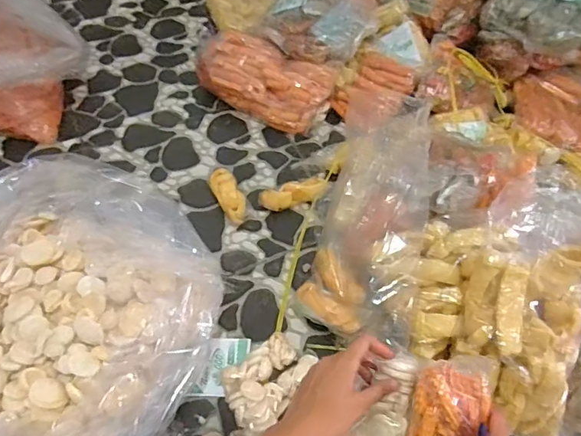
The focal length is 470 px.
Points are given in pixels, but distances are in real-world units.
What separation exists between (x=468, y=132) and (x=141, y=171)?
0.633 metres

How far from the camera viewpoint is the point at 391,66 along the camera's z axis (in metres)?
0.992

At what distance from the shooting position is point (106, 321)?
0.583 m

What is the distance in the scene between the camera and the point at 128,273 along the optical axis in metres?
0.618

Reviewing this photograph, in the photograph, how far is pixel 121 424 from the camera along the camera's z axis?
538mm

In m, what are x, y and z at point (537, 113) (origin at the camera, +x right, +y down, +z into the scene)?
(0.498, -0.208, 0.942)

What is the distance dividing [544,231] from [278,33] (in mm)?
667

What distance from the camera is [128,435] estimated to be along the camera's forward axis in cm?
48.7

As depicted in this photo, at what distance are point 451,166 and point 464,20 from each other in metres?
0.508

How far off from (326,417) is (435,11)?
0.895 m

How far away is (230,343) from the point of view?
73.3 centimetres

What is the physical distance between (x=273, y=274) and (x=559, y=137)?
0.646 m

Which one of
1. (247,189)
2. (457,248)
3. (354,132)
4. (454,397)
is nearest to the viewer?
(454,397)

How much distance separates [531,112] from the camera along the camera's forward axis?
0.950m

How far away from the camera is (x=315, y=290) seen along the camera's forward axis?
2.429 ft

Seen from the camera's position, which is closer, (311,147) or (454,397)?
(454,397)

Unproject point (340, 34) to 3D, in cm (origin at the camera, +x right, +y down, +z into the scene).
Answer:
(10.3, -37.6, 98.1)

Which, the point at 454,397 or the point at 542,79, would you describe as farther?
the point at 542,79

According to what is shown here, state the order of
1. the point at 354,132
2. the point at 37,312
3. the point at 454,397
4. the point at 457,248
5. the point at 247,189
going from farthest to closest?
the point at 247,189
the point at 354,132
the point at 457,248
the point at 37,312
the point at 454,397

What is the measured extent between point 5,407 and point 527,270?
66.8 centimetres

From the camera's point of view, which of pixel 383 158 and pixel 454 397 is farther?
pixel 383 158

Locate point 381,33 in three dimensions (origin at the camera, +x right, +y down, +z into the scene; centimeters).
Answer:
(19.9, -39.8, 103.4)

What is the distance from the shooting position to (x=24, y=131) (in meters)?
0.941
